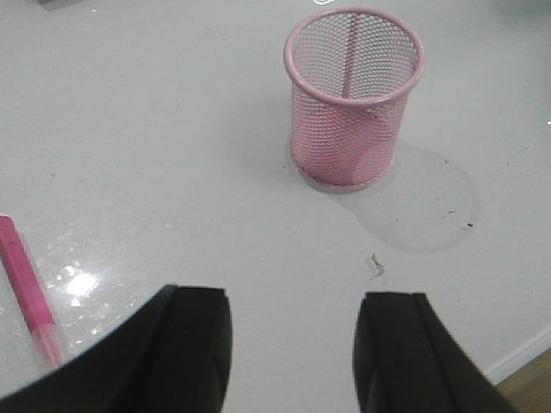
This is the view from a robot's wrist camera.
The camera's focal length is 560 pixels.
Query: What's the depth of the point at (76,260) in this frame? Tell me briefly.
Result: Close to 39.9 cm.
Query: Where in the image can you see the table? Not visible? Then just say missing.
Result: (182,155)
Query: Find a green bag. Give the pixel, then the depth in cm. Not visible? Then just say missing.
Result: missing
